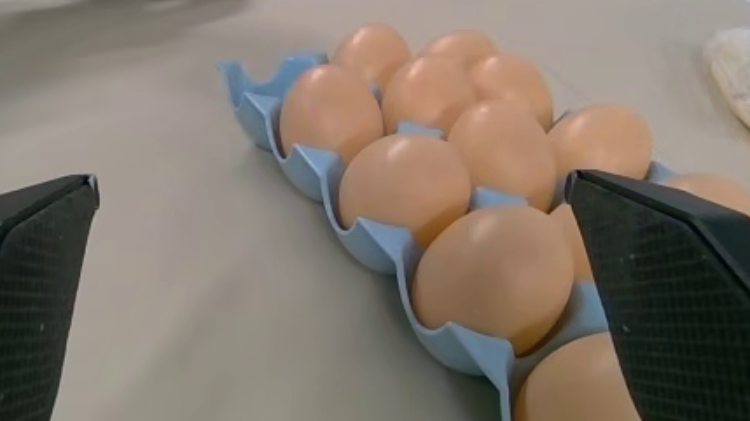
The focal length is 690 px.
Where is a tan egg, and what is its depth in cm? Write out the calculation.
Position in the image: (409, 180)
Edges: (345, 171), (469, 201)
Size in the image = √((469 − 345)² + (201 − 171)²) = 128 px
Actual size ≈ 4.3 cm
Distance = focal length × actual size ÷ size in the image = 690 × 4.3 ÷ 128 = 23.2 cm
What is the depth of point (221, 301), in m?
0.228
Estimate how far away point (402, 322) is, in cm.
23.2
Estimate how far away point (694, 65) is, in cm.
52.8
